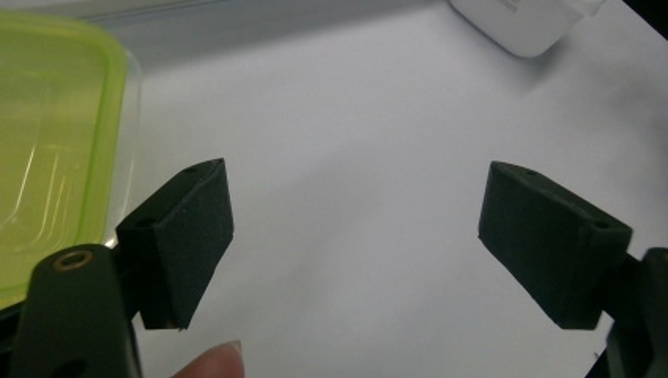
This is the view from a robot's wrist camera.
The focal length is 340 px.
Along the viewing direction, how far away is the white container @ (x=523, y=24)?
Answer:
27.0 centimeters
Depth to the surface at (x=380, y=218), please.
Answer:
18.9 centimeters
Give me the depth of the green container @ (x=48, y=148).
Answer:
15.5 centimeters
